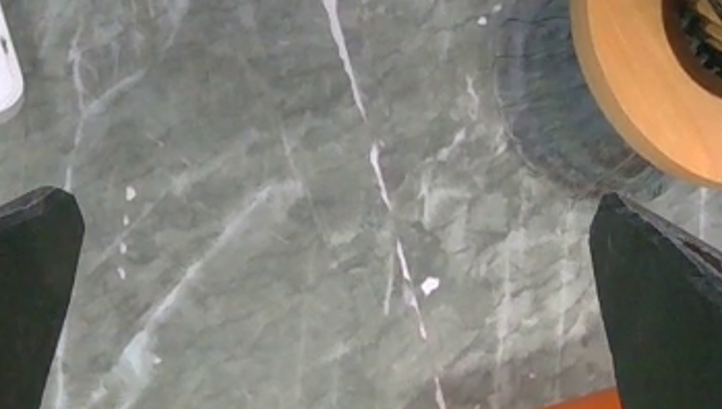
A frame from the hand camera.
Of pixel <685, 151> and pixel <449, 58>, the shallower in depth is pixel <685, 151>.
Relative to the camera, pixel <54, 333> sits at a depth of 14.4 cm.
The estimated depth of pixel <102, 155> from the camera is 34.3 cm.
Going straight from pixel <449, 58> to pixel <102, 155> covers 15.5 cm.
